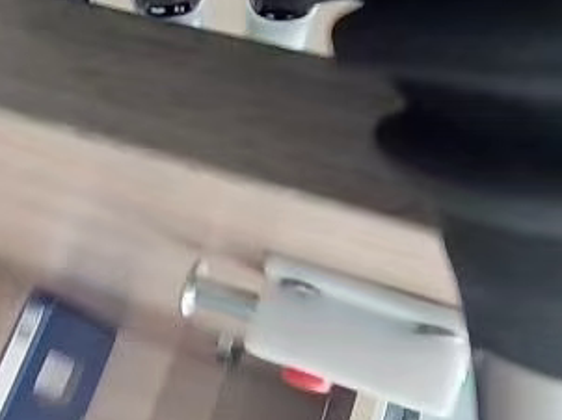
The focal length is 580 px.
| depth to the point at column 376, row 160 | 8.7 centimeters |
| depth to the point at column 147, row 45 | 9.6 centimeters |
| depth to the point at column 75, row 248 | 18.2 centimeters |
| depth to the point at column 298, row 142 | 8.8 centimeters |
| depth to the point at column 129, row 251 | 15.1 centimeters |
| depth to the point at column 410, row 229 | 8.4 centimeters |
